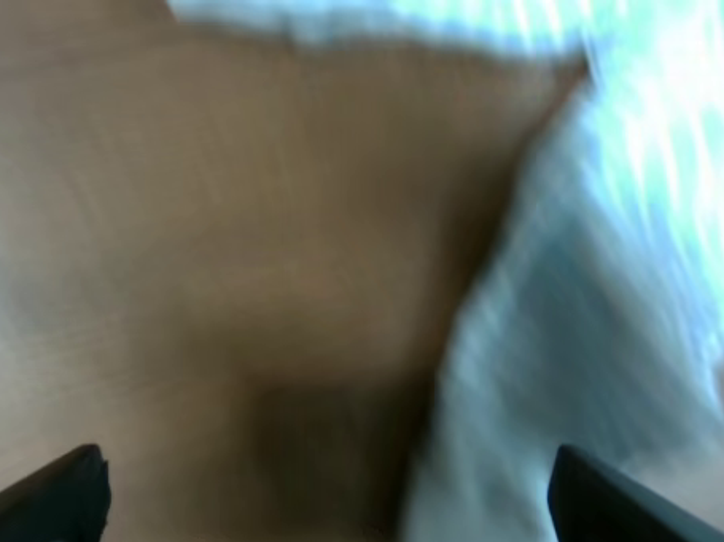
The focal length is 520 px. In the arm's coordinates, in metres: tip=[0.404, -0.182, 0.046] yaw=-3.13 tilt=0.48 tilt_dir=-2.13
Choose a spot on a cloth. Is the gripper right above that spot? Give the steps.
Cloth: pixel (673, 224)
Spot straight below the gripper: (275, 392)
Error right in the picture ≈ 0.148 m
Error up in the picture ≈ 0.052 m
Picture right, in the arm's axes = (cos(yaw), sin(yaw)) = (cos(-3.13), sin(-3.13)) = (-1.000, -0.012)
Picture up, in the arm's axes = (-sin(yaw), cos(yaw)) = (0.012, -1.000)
Move = error right × picture right + error up × picture up = 0.148 × (-1.000, -0.012) + 0.052 × (0.012, -1.000) = (-0.147, -0.054) m
Target = tip + move = (0.404, -0.182) + (-0.147, -0.054) = (0.257, -0.236) m
Distance to move = √((-0.147)² + (-0.054)²) = 0.157 m
Lined up (within 0.02 m)? 0.157 ≥ 0.02, so no
